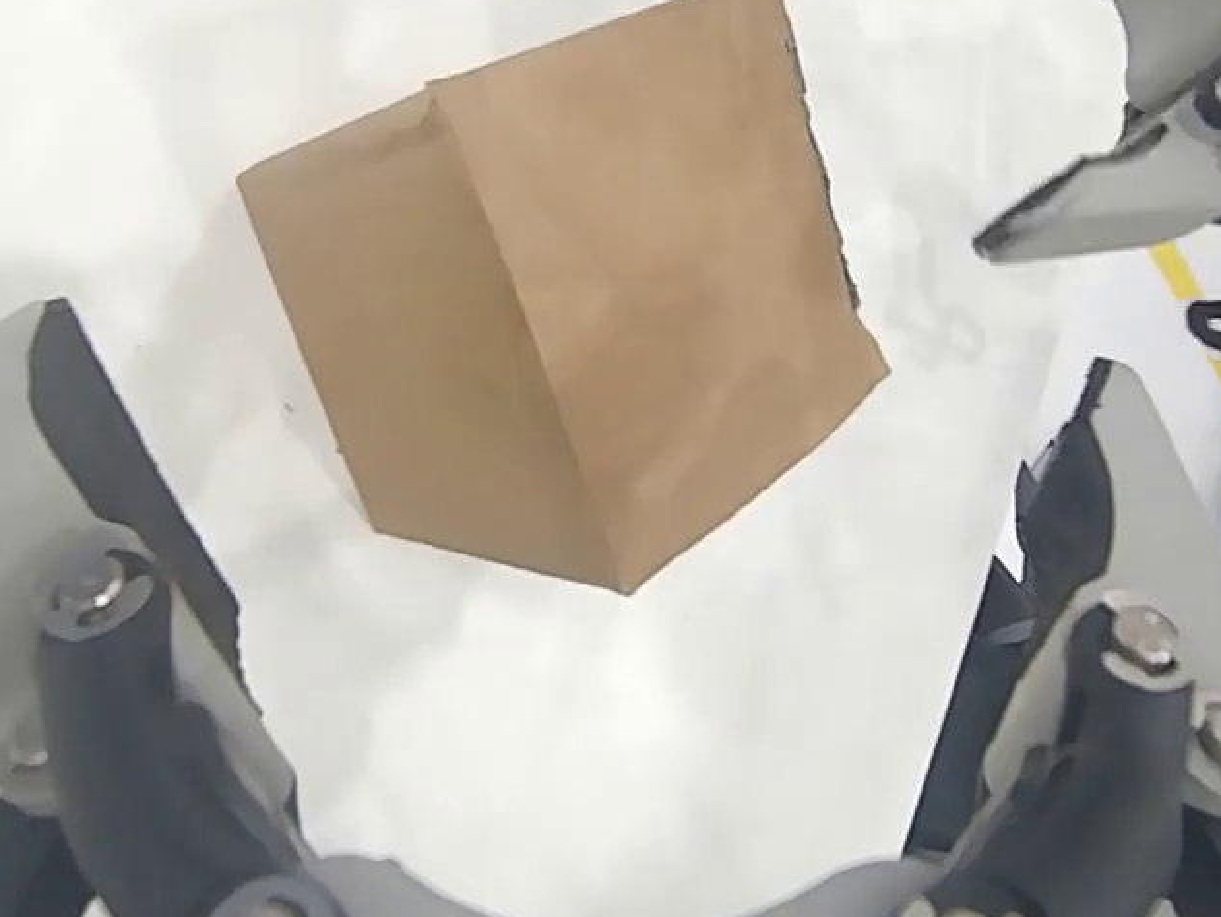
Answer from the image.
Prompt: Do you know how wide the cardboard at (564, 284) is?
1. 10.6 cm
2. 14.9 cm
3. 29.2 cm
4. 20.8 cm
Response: 1

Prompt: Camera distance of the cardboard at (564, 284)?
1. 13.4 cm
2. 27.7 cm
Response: 1

